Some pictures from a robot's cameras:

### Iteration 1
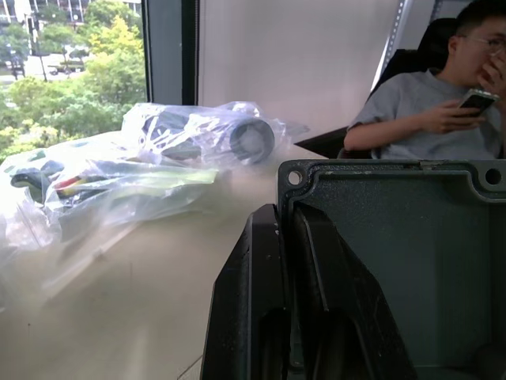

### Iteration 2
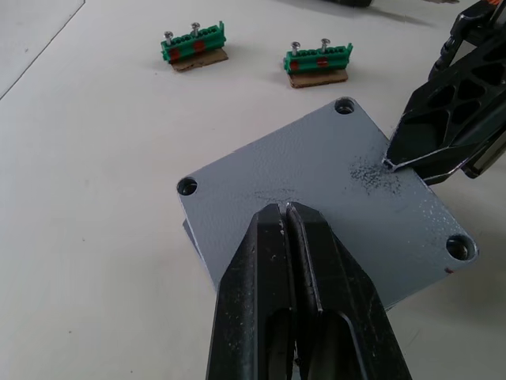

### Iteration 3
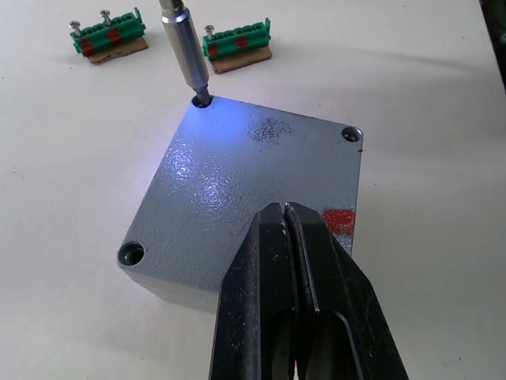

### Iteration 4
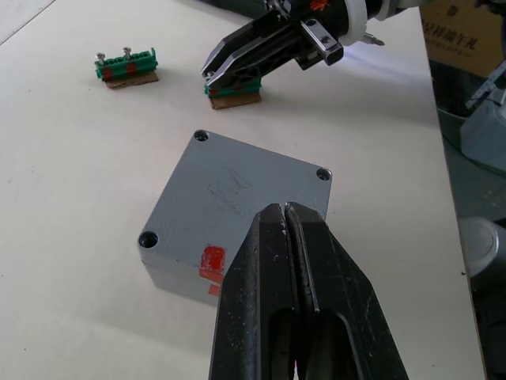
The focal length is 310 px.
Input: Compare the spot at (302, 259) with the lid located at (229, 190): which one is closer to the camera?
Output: The spot at (302, 259), I think.
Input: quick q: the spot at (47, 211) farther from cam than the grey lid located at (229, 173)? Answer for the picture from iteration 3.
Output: Yep.
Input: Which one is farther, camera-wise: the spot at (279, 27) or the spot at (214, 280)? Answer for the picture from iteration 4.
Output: Farther: the spot at (279, 27)
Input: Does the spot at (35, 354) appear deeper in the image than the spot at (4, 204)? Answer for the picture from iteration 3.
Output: Nope.
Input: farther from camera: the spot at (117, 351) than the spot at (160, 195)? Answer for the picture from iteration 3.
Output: Yep.
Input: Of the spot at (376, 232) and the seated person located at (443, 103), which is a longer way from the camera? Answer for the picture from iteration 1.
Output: The seated person located at (443, 103) sits farther back.
